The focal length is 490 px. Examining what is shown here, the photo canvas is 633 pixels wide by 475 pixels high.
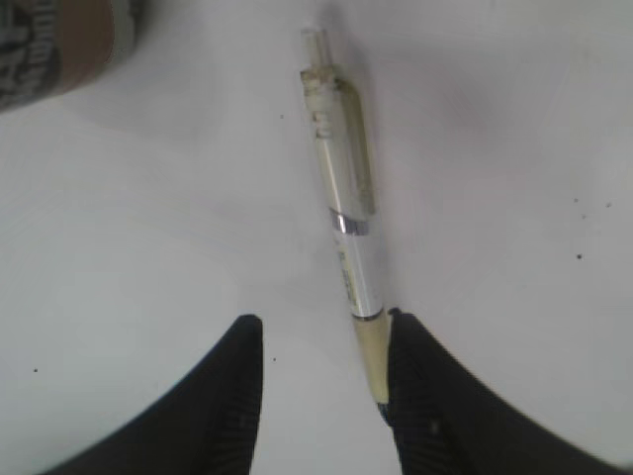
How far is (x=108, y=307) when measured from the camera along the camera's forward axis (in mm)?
192

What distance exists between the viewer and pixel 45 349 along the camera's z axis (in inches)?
8.08

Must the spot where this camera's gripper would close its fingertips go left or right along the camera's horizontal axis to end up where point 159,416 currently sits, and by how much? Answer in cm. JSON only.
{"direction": "left", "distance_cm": 2.7}

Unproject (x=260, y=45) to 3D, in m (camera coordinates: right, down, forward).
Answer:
(-0.017, -0.052, 0.145)

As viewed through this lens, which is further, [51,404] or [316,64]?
[51,404]

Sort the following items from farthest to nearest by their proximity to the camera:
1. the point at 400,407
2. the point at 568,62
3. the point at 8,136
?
the point at 8,136
the point at 568,62
the point at 400,407

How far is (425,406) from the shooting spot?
86mm

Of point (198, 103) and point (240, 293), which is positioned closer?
point (198, 103)

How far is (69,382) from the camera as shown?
8.34 inches

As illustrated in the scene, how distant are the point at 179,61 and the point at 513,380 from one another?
0.536ft

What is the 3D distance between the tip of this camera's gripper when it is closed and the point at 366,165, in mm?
60

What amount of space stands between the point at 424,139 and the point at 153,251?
0.341 ft

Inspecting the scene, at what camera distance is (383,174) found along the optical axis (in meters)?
0.157

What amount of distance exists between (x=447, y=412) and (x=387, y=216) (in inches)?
3.61

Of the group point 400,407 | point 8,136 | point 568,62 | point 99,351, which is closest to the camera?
point 400,407

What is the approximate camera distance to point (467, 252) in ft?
0.544

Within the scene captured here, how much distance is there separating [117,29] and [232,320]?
0.358 ft

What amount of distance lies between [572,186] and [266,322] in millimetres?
116

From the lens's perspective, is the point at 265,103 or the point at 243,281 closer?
the point at 265,103

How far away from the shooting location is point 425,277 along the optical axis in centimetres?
17.1

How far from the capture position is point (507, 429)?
0.072 metres

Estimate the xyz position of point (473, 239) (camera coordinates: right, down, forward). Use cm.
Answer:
(5.2, 0.6, 16.3)

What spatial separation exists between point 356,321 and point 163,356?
84 mm

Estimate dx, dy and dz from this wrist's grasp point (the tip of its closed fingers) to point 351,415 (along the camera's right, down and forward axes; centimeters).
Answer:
(1.2, 4.8, 8.2)

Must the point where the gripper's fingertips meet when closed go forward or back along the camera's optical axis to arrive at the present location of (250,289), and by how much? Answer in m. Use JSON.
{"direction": "forward", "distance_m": 0.061}

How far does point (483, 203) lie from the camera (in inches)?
6.21

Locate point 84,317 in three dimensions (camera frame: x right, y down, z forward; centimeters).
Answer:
(-9.3, 3.8, 19.5)
